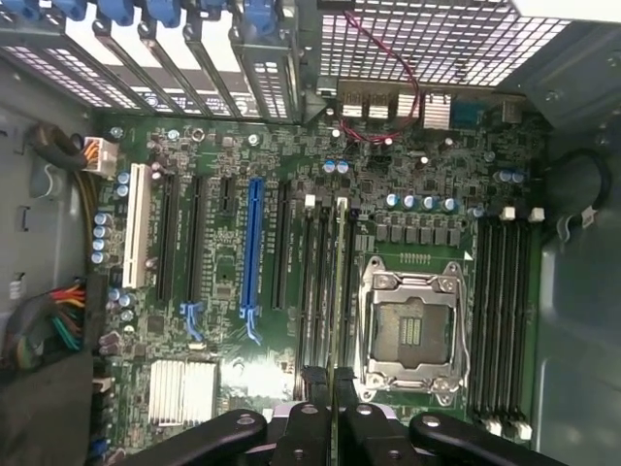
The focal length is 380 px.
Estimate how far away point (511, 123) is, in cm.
25.1
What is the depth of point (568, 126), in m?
0.22
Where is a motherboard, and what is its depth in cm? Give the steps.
Location: (285, 249)
Edges: (110, 284), (537, 277)
Size in the image = √((537 − 110)² + (284 − 277)²) = 427 px
Real size ≈ 30.5 cm
Distance = focal length × real size ÷ size in the image = 380 × 30.5 ÷ 427 = 27.1 cm
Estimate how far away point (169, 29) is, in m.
0.17
